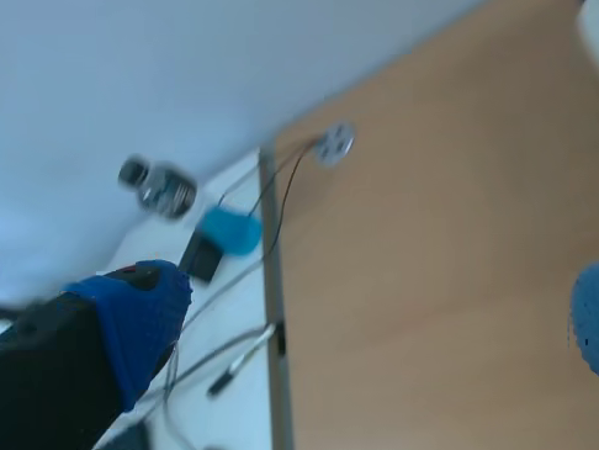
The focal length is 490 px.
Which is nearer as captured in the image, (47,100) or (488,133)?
(488,133)

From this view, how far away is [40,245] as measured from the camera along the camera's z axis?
3.541 feet

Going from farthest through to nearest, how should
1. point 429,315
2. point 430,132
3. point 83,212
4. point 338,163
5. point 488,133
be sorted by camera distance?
point 83,212, point 338,163, point 430,132, point 488,133, point 429,315

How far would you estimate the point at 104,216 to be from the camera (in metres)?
1.02

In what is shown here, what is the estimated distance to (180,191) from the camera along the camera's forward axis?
663mm

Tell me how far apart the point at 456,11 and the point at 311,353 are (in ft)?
1.74

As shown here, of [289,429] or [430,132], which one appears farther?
[430,132]

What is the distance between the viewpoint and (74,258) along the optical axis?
112.7 cm

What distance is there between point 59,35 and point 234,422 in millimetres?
577

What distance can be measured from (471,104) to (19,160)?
753mm

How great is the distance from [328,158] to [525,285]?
372 millimetres

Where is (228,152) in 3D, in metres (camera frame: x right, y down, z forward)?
(-0.126, -0.130, 0.898)

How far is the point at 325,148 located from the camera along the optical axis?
770 millimetres

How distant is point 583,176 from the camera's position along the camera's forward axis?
48.8 cm

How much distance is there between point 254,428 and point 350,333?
0.17 meters

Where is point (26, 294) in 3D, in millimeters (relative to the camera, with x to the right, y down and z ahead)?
(-672, 172, 1232)

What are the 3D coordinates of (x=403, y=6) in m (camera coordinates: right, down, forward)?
(0.148, -0.308, 0.696)

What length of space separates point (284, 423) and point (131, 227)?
24.19 inches

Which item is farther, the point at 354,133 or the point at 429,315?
the point at 354,133

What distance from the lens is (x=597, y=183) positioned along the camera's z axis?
477mm

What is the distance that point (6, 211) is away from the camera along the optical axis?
985 millimetres

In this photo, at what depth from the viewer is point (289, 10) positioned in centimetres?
69.2

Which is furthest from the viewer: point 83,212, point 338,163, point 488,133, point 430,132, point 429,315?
point 83,212
